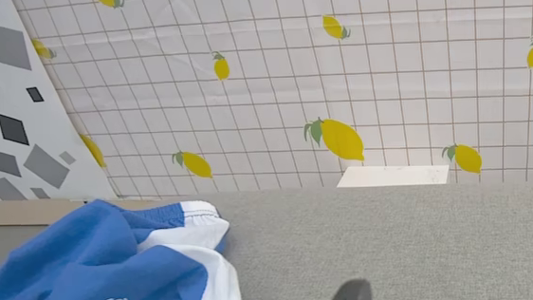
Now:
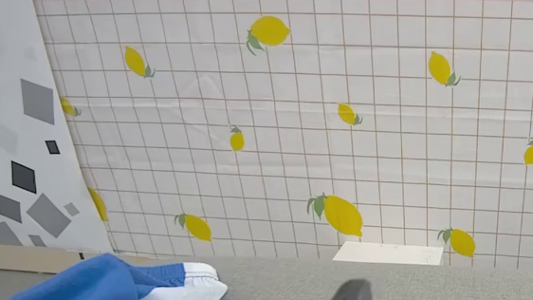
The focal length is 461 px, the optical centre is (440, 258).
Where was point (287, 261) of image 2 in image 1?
[288, 192]
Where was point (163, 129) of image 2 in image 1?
[143, 63]
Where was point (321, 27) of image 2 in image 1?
out of view
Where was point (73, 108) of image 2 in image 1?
[47, 50]
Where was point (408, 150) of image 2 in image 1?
[402, 62]
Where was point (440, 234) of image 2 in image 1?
[444, 151]
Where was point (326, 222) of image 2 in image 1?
[326, 148]
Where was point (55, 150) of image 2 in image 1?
[38, 97]
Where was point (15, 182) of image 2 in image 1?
[6, 136]
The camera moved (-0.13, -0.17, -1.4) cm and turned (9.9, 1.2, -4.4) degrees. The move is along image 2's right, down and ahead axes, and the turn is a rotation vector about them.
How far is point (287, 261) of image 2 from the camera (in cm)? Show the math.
Same point in image 1: (288, 192)
Lens distortion: small
Corrected for the turn = (288, 192) rotated by (-9.9, -1.2, 4.4) degrees = (282, 260)
Shift in x = 282 - 287 = -5 px, too small to triangulate
Depth: about 47.2 cm
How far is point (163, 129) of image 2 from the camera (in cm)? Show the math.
Same point in image 1: (143, 63)
Lens distortion: small
Corrected for the turn = (143, 63) rotated by (-9.9, -1.2, 4.4) degrees = (159, 128)
Shift in x = 159 - 163 = -4 px, too small to triangulate
Depth: about 92.0 cm
